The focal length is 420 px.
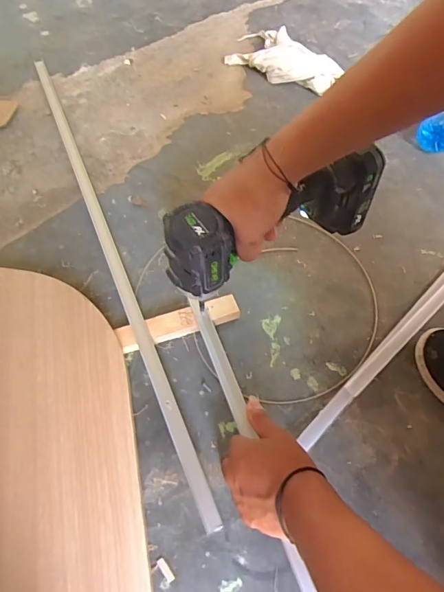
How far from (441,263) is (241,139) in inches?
14.92

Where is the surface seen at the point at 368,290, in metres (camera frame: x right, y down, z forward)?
(0.200, -0.008, 0.574)

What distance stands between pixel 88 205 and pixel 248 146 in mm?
288

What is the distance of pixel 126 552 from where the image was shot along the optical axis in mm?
385

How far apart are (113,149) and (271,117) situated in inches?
11.02

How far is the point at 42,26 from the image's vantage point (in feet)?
2.93

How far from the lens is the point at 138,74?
2.694ft

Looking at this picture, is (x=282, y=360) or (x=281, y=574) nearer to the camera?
(x=281, y=574)

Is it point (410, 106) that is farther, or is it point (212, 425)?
point (212, 425)

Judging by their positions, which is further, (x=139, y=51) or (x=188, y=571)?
(x=139, y=51)

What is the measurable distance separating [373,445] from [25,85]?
83.3cm

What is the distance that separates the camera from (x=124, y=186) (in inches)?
26.16

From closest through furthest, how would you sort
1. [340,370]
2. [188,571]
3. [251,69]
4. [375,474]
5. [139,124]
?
[188,571] → [375,474] → [340,370] → [139,124] → [251,69]

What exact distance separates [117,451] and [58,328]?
0.543ft

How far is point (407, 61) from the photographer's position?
0.973ft

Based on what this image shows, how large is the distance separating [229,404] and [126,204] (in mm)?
347

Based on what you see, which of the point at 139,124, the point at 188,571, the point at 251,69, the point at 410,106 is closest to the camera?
the point at 410,106

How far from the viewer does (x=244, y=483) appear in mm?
387

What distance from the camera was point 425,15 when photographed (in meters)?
0.28

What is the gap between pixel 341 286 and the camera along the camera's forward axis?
1.887 ft

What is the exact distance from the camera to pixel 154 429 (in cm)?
48.1

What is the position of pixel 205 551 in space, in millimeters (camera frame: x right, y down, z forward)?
(-17, 255, 420)

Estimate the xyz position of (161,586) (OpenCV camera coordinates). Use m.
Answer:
(-0.059, 0.279, 0.406)
